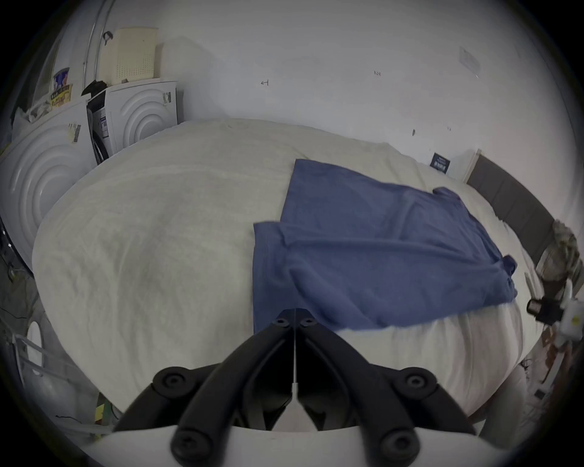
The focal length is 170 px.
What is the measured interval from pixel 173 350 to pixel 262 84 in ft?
4.011

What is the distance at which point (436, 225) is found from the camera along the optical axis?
0.287m

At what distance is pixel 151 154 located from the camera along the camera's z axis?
37.2 cm

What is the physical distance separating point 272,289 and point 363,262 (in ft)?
0.360

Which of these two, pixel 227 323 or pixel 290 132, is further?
pixel 290 132

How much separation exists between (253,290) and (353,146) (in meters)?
0.709

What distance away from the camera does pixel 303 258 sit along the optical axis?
0.591 ft

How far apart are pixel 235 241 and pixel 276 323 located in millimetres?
132

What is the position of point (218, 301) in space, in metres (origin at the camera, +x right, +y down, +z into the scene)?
(-0.069, 0.064, 0.145)

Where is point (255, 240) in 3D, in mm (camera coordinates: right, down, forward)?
(-45, 8, 204)

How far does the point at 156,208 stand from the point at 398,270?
1.175 ft

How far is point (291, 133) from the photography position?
0.622 m

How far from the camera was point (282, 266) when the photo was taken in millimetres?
171

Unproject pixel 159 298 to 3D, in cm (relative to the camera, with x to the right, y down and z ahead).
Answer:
(-13.2, 6.4, 13.2)

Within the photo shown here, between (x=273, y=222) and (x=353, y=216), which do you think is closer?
(x=273, y=222)

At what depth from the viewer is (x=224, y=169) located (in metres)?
0.318

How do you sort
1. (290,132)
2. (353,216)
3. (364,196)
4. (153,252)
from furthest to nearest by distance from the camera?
(290,132)
(364,196)
(353,216)
(153,252)

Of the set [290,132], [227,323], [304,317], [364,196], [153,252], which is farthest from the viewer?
[290,132]

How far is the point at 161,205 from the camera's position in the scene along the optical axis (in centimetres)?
22.4

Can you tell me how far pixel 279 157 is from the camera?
39.5 centimetres

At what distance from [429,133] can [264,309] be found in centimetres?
135.1

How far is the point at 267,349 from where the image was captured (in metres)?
0.065

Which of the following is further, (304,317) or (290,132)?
(290,132)
